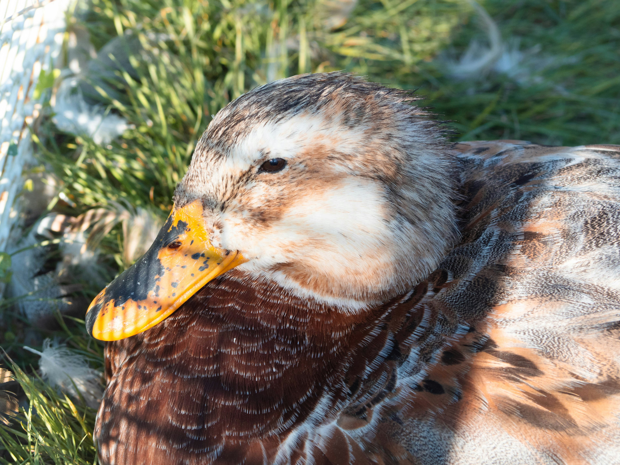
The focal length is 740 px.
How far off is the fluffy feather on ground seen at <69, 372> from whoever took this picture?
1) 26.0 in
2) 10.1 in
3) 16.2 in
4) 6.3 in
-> 2)
